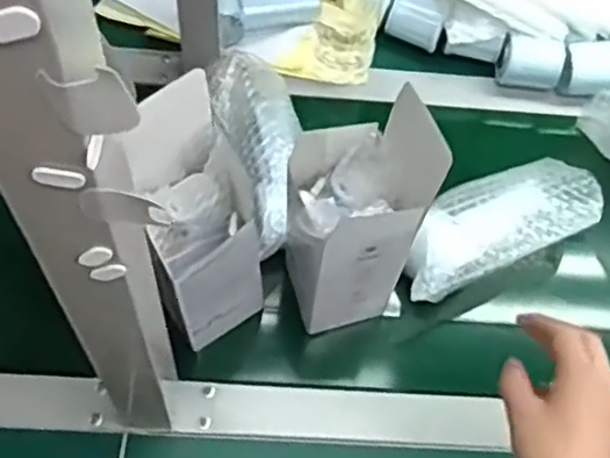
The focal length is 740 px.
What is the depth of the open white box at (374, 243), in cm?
56.1
